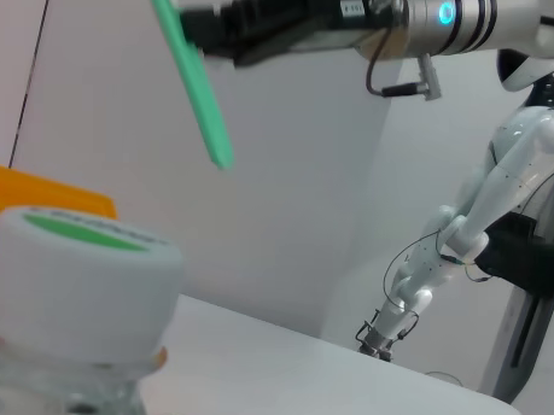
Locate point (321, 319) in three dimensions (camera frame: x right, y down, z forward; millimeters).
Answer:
(50, 127, 835)

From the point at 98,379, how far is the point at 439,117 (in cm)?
252.9

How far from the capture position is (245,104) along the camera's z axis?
0.814 meters

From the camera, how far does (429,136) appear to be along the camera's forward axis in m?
2.568

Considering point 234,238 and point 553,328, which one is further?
point 553,328

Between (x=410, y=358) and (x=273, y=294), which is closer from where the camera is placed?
(x=273, y=294)

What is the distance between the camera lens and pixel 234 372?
1.972ft

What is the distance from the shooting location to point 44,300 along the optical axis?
4.19 inches

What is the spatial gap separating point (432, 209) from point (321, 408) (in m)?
2.084

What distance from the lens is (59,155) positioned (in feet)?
2.740

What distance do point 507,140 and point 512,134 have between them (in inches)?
0.73

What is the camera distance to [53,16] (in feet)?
2.674

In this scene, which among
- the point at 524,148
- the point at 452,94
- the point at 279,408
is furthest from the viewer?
the point at 452,94

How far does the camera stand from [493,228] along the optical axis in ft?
6.347

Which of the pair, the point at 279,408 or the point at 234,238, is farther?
the point at 234,238

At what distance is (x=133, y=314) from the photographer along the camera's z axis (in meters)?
0.111

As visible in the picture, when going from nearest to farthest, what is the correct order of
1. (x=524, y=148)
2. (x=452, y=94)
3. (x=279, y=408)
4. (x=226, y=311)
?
(x=279, y=408)
(x=226, y=311)
(x=524, y=148)
(x=452, y=94)

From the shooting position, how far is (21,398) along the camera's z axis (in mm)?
111

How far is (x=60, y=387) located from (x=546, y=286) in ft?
6.475

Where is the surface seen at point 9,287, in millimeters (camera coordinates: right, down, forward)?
(-40, 12, 108)

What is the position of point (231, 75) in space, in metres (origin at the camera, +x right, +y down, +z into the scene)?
(-0.051, -0.146, 0.812)

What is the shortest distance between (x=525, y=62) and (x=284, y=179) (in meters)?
1.356

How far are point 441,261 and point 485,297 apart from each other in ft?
2.761
